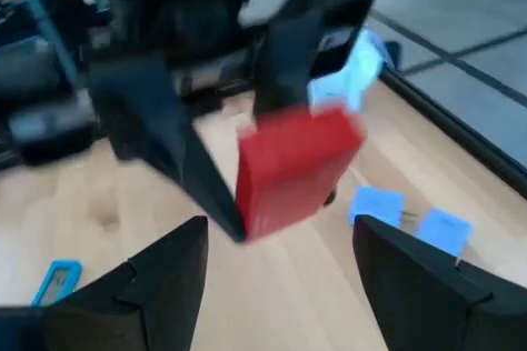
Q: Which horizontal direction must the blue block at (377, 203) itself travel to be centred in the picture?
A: left
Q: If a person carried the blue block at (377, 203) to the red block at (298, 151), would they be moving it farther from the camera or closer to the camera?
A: closer
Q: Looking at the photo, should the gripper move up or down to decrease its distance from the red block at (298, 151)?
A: up
